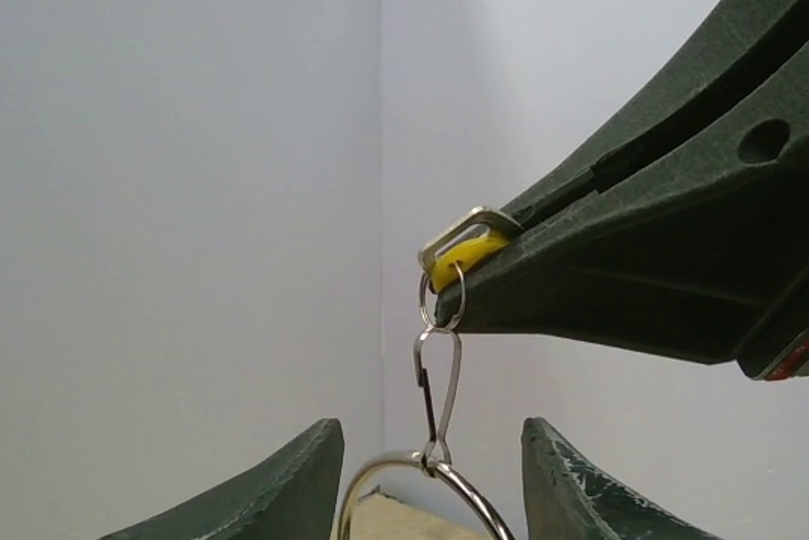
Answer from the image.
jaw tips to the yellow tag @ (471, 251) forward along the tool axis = 1 inch.
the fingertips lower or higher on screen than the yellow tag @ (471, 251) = Lower.
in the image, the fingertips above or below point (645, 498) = Above.
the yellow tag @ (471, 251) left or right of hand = Right.
